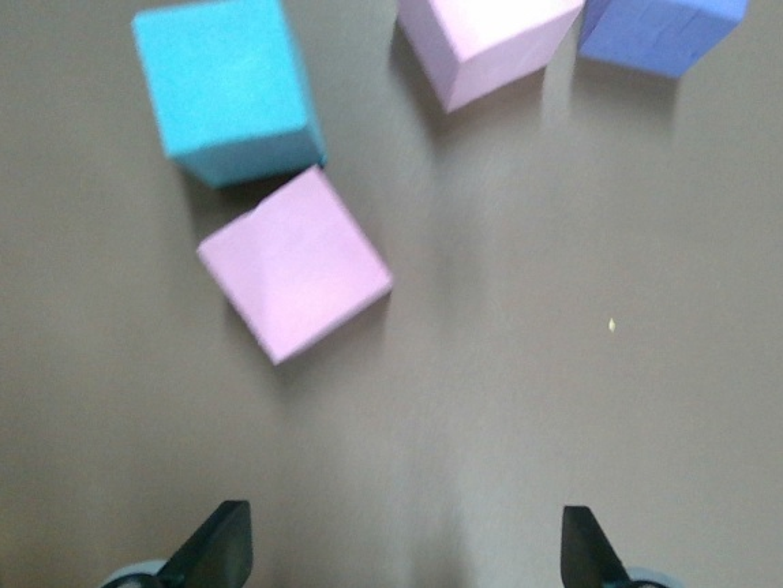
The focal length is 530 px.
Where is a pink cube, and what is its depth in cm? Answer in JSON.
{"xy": [295, 265], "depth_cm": 22.5}
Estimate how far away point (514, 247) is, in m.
0.29
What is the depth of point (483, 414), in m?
0.29
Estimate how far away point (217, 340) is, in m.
0.28
